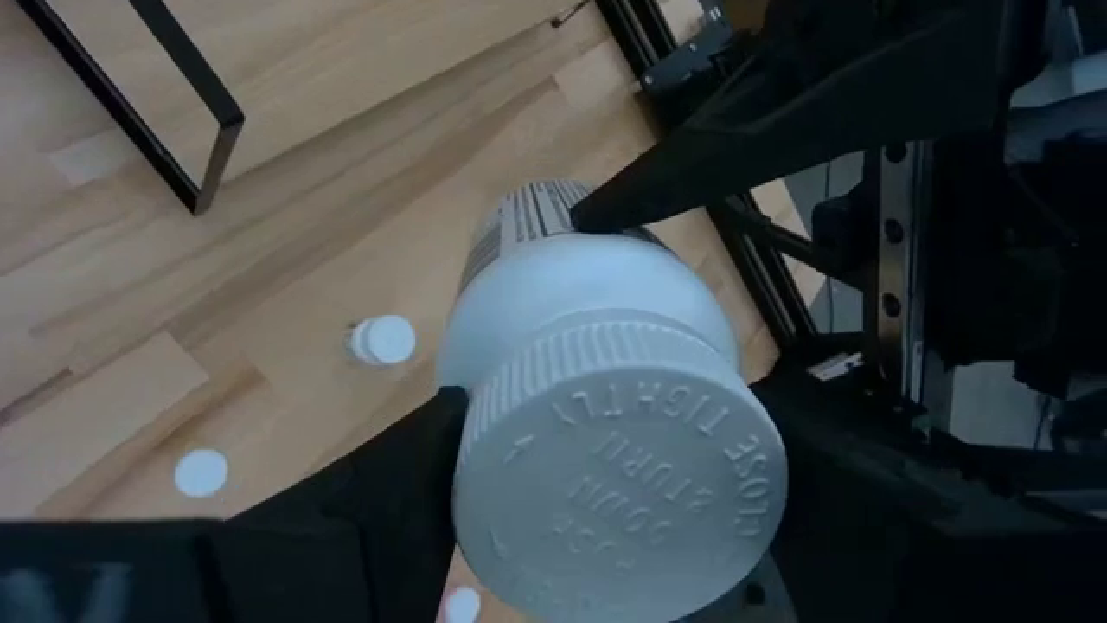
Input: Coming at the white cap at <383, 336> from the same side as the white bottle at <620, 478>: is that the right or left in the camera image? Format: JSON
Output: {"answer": "right"}
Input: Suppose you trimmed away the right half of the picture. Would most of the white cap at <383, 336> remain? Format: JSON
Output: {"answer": "yes"}
